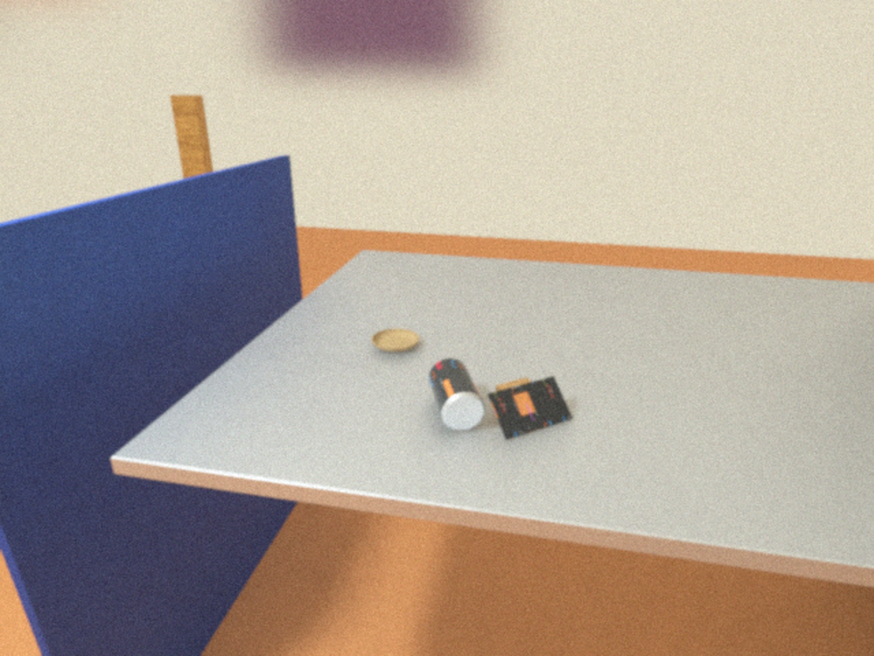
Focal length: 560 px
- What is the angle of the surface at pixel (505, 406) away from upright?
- Around 48°
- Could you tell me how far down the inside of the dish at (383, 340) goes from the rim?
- Around 12 millimeters
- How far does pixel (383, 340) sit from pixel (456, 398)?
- Around 354 millimeters
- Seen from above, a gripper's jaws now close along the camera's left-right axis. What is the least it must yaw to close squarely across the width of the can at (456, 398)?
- Around 11°
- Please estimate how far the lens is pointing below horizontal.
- Around 23°
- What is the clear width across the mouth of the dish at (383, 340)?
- Around 91 millimeters
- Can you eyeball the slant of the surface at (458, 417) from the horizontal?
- Around 90°
